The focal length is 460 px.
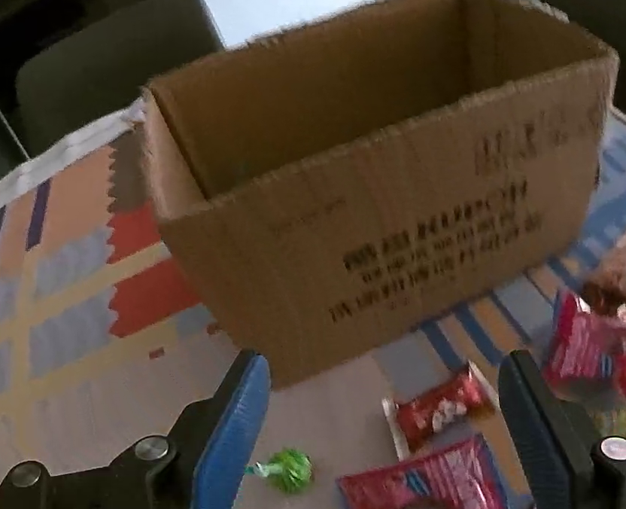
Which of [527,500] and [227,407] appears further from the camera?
[527,500]

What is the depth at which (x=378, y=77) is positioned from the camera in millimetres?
306

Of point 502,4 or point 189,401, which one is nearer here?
point 502,4

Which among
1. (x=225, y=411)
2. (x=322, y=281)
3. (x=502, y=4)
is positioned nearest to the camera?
(x=225, y=411)

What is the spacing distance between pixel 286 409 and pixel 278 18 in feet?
4.286

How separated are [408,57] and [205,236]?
0.689 ft

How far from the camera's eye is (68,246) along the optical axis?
434mm

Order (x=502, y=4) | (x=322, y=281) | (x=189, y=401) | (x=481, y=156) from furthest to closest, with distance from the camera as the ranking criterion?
1. (x=189, y=401)
2. (x=502, y=4)
3. (x=322, y=281)
4. (x=481, y=156)

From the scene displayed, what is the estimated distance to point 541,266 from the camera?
0.938 ft

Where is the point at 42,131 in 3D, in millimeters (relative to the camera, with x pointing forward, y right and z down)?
(674, -470, -201)

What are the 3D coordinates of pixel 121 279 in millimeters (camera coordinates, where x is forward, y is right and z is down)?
(381, -168, 22)

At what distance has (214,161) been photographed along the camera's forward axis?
0.314m

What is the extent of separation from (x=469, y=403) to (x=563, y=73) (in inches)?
6.80

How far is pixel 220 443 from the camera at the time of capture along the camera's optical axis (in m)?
0.086

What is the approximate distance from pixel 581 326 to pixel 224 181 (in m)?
0.252

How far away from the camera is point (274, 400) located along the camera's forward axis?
0.278 metres

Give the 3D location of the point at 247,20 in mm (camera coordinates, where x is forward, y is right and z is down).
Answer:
(1267, -220, -699)

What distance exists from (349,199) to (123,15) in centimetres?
67.4

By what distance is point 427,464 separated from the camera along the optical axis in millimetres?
214

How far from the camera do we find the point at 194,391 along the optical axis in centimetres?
29.4

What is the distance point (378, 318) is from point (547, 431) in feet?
0.591

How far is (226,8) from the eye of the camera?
3.997 feet

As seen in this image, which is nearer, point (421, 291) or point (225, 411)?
point (225, 411)
